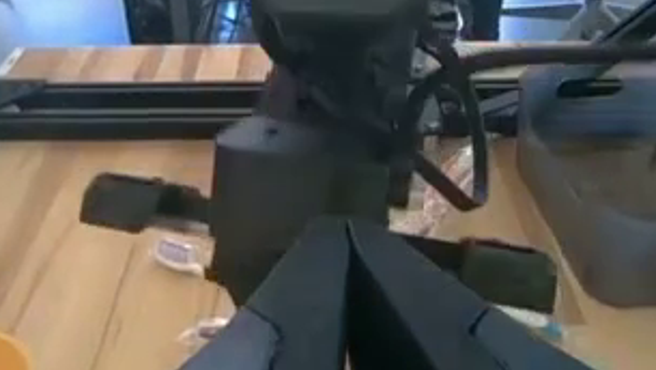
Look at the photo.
In this image, the depth of the point at (654, 65) is roughly 59.6 centimeters.
The point at (312, 106) and the point at (263, 349) differ in depth, and the closer of them is the point at (263, 349).
Looking through the camera, the point at (276, 328) is about 7.0 centimeters away.
